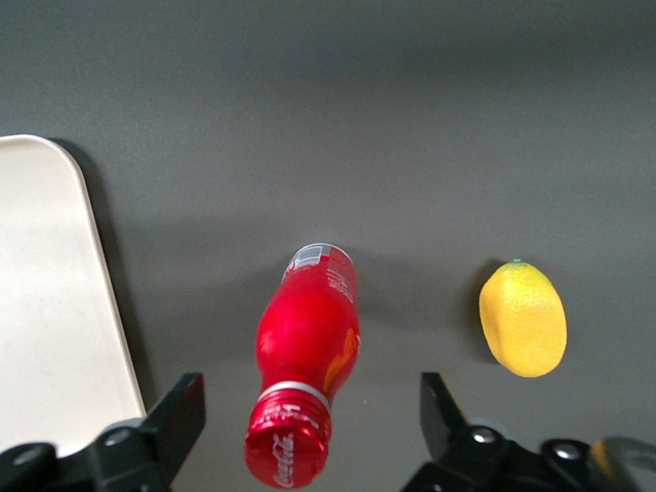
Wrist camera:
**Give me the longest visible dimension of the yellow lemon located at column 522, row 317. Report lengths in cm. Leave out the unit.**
8

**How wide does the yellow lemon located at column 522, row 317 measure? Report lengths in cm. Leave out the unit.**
6

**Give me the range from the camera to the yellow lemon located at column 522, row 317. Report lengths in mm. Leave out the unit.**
260

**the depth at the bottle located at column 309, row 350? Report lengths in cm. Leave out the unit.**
16

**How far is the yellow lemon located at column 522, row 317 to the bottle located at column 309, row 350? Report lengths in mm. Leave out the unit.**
170

